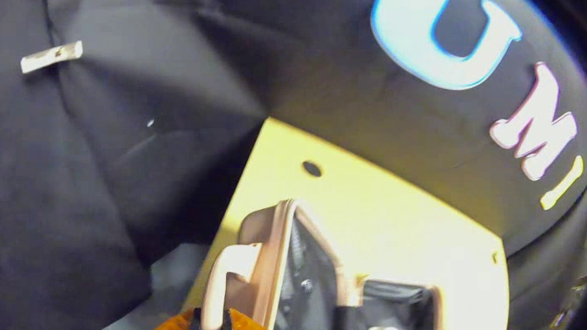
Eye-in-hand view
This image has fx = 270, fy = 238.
how far apart the point at <430, 285> and the point at <392, 305>
I need it in centimetres. roughly 8.9 centimetres
how far away is the point at <398, 113> from the camera in this shot
I need it in centimetres. roughly 55.3 centimetres
Checking: how far is the point at <402, 163> from the point at <398, 113>, in centimetres? roughly 19.3 centimetres
